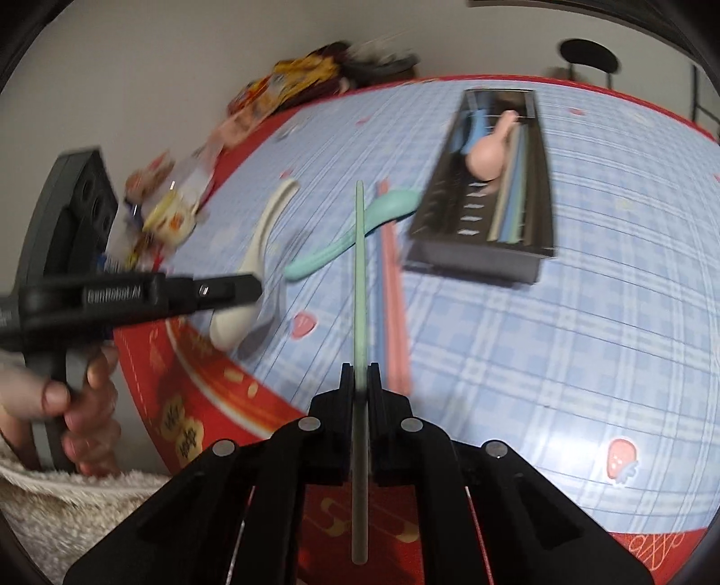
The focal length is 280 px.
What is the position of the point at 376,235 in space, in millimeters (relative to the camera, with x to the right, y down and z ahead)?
(16, -57, 241)

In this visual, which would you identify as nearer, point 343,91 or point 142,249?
point 142,249

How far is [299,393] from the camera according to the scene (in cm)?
19.4

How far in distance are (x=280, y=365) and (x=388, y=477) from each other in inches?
6.41

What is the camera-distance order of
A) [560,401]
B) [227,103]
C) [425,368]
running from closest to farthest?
[560,401] < [425,368] < [227,103]

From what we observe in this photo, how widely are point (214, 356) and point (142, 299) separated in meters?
0.178

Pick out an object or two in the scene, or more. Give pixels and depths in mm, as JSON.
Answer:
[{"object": "green chopstick", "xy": [360, 288], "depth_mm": 180}, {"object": "table", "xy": [540, 360], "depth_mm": 137}, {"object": "metal tray", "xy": [476, 261], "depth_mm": 169}]

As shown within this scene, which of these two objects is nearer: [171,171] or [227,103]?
[171,171]

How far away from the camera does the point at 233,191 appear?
47.0 cm

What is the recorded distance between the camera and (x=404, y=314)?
0.619 feet

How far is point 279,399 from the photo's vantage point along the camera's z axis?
0.197 meters

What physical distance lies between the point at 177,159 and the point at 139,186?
0.348m

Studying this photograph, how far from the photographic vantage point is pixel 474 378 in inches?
5.93

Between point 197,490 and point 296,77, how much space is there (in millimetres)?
1186

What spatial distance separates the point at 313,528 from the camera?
13.2cm

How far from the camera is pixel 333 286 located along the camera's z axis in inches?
9.18

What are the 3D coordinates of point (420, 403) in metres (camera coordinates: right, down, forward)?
(0.037, 0.063, 0.156)

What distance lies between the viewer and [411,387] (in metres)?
0.164
